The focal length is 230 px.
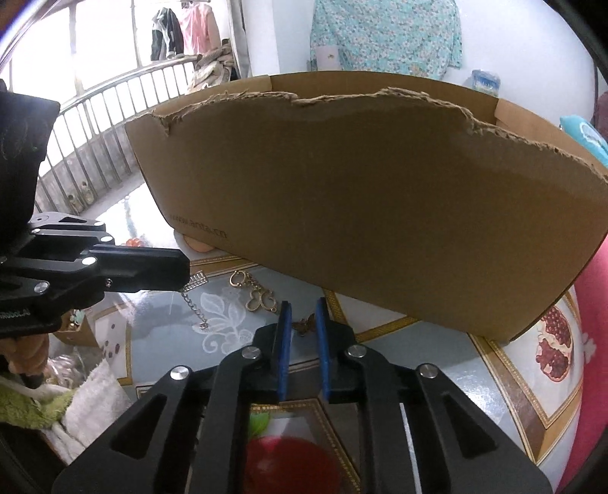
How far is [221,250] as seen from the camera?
177 millimetres

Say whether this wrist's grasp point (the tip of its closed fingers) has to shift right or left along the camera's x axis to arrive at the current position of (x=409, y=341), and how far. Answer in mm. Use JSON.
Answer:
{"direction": "right", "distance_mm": 57}

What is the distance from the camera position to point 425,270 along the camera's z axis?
94 mm

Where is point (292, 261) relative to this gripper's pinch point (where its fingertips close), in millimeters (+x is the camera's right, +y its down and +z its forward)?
(-7, -30, 10)

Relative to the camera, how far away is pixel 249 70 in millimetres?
1494

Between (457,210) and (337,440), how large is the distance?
10.9cm

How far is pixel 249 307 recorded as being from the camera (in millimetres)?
139

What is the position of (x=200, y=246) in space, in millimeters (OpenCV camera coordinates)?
(-86, -4, 184)

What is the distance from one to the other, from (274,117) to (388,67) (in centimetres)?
219.6

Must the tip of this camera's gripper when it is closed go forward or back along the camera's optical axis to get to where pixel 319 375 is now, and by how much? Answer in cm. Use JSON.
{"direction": "back", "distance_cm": 2.3}

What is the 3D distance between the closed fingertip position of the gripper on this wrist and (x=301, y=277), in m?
0.026

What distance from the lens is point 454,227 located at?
0.238 ft

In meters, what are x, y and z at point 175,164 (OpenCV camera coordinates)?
(-0.080, -0.055, 0.124)

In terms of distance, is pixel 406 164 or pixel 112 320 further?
pixel 112 320

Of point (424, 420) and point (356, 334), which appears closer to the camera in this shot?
point (424, 420)

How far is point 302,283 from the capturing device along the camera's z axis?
14.8 centimetres

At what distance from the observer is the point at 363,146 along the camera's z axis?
0.227ft

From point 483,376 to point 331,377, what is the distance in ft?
0.316

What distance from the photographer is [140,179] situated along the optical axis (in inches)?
67.09

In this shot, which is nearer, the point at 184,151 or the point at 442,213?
the point at 442,213

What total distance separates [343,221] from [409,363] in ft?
0.268

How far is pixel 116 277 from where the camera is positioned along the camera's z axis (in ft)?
0.257

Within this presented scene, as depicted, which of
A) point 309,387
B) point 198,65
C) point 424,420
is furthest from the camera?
point 198,65

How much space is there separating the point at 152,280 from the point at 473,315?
16.0 cm

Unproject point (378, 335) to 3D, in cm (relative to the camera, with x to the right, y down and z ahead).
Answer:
(4.2, 4.6, 11.8)

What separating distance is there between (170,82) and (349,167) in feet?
9.560

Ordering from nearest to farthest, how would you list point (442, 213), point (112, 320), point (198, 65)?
point (442, 213), point (112, 320), point (198, 65)
